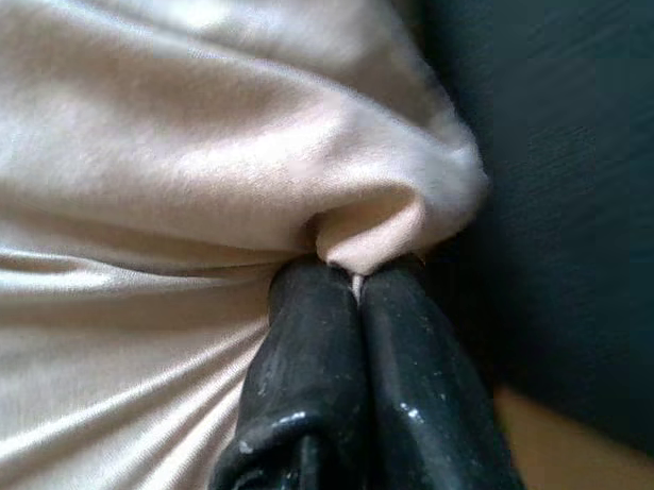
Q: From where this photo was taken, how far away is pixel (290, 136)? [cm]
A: roughly 6.9 cm
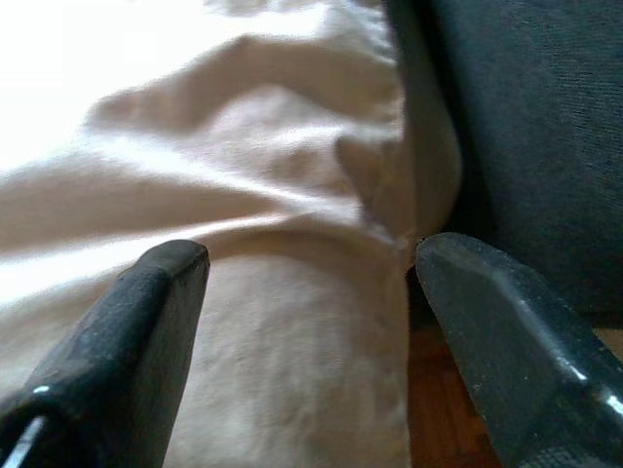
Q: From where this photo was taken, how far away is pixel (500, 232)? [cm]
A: roughly 24.1 cm
